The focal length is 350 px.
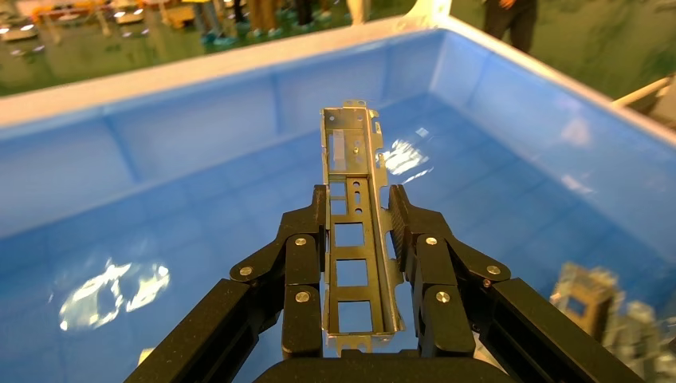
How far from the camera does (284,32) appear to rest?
11.076ft

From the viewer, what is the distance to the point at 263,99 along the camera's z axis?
0.937ft

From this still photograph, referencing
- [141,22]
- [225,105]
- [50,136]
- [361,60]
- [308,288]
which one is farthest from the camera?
[141,22]

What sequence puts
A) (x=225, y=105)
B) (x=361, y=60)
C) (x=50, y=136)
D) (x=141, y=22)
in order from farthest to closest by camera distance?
1. (x=141, y=22)
2. (x=361, y=60)
3. (x=225, y=105)
4. (x=50, y=136)

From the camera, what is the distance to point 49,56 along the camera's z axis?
9.014ft

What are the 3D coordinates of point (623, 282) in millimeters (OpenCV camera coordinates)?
(208, 63, 250)

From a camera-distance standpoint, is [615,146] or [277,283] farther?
[615,146]

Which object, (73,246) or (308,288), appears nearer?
(308,288)

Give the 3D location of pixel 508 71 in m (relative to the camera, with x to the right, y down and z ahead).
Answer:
(0.159, -0.117, 0.324)

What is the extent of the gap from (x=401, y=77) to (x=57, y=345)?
35.4 centimetres

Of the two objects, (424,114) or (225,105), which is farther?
(424,114)

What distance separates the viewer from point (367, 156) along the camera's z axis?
183 millimetres

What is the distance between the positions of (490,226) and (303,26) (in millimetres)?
3690

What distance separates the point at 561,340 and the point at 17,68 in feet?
12.10

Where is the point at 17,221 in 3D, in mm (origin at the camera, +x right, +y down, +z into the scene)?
(-220, 18, 235)

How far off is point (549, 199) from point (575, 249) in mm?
52

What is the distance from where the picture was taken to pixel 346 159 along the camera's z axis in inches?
7.26

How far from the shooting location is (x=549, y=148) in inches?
12.35

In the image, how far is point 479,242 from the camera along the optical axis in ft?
0.87

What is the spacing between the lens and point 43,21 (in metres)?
3.09

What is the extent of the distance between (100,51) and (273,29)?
59.35 inches

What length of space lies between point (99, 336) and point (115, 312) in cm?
1.5

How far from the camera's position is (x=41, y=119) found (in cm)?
20.9
